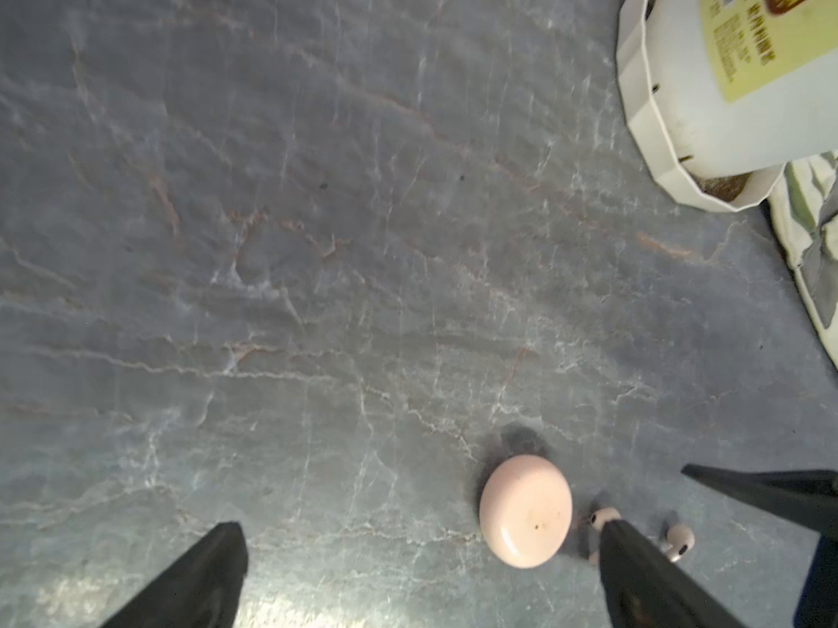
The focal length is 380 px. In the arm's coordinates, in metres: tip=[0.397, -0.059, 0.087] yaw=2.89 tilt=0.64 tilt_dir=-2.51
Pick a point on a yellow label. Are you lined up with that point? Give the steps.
Yellow label: at (761, 36)
Where the gripper would land if it went straight down: (337, 461)
Error right in the picture ≈ 0.176 m
Error up in the picture ≈ 0.177 m
Picture right, in the arm's axes = (cos(yaw), sin(yaw)) = (cos(2.89), sin(2.89)) = (-0.969, 0.249)
Picture up, in the arm's axes = (-sin(yaw), cos(yaw)) = (-0.249, -0.969)
Move = error right * picture right + error up * picture up = 0.176 * (-0.969, 0.249) + 0.177 * (-0.249, -0.969) = (-0.215, -0.128) m
New position = tip + move = (0.397, -0.059) + (-0.215, -0.128) = (0.182, -0.187) m
Length of the move = sqrt((-0.215)^2 + (-0.128)^2) = 0.250 m
Lined up (within 0.02 m)? 0.250 >= 0.02, so no
